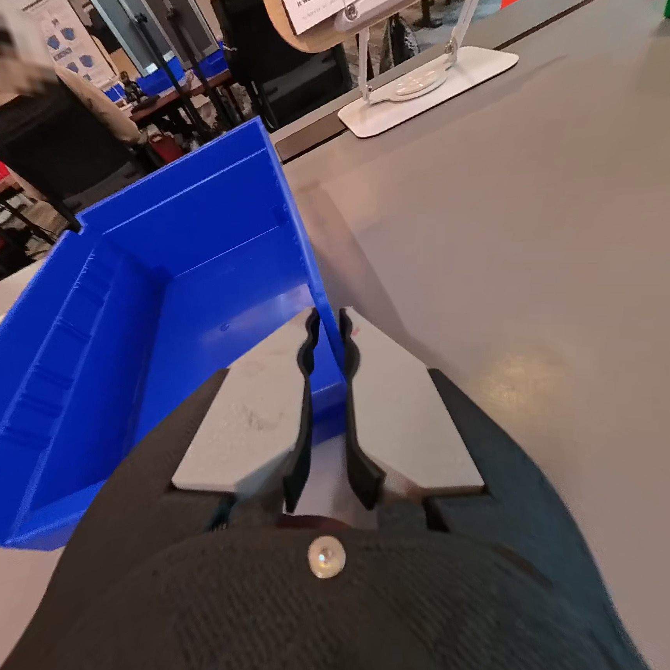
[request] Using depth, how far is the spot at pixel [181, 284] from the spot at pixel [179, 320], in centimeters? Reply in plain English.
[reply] The spot at pixel [179, 320] lies at a distance from the spot at pixel [181, 284] of about 6.3 centimeters.
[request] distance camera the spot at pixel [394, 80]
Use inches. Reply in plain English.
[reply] The camera sees the spot at pixel [394, 80] at a depth of 20.6 inches.
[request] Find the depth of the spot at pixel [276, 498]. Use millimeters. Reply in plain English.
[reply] From the lens, the spot at pixel [276, 498] is about 71 millimeters away.
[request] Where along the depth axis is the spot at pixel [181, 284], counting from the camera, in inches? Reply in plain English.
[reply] The spot at pixel [181, 284] is at a depth of 14.1 inches.
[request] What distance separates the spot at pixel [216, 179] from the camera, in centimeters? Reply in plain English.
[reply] The estimated depth of the spot at pixel [216, 179] from the camera is 31.2 centimeters.
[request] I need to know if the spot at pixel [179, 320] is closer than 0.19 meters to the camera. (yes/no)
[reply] No.
